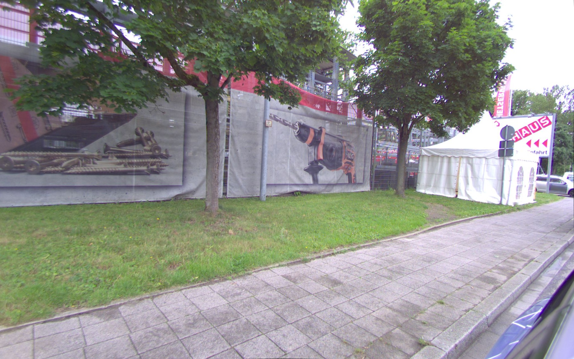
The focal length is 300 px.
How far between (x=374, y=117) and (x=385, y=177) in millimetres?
3241

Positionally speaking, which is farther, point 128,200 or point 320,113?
point 320,113

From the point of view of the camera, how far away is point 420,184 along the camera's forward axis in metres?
15.5

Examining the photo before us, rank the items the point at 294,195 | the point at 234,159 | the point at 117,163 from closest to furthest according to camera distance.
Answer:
the point at 117,163
the point at 234,159
the point at 294,195

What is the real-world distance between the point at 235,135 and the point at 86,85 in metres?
4.69

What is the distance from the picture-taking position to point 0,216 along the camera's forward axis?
5038 millimetres

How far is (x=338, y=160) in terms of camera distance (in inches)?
504

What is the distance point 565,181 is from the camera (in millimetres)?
21600

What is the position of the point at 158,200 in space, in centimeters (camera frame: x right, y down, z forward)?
(-340, 64, 809)

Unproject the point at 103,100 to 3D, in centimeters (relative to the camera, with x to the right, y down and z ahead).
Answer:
(-269, -108, 443)

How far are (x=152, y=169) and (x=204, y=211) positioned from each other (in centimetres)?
238

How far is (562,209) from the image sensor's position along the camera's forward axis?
1256 centimetres

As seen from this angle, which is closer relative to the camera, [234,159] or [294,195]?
[234,159]

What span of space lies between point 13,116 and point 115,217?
9.80 feet

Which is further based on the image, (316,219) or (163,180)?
(163,180)

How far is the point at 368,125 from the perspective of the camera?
1405 centimetres

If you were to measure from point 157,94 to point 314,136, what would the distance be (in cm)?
746

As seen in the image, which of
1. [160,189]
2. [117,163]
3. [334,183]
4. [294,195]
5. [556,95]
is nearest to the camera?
[117,163]

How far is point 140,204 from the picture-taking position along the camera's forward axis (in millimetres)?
7454

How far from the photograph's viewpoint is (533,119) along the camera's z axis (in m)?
21.3

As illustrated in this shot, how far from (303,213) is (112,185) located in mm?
4829

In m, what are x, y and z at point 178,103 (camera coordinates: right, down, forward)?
(-2.92, -1.95, 8.26)

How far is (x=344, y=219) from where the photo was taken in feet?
24.3
